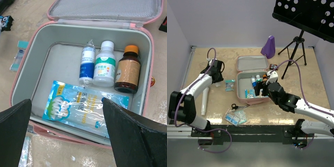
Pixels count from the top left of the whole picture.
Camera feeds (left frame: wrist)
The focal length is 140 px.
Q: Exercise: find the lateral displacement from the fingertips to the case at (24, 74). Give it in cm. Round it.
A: Left 9 centimeters
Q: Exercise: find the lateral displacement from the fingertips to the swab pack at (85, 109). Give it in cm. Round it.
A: Right 4 centimeters
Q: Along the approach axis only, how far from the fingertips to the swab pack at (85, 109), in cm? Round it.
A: About 7 centimeters
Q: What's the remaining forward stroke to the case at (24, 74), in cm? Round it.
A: About 13 centimeters
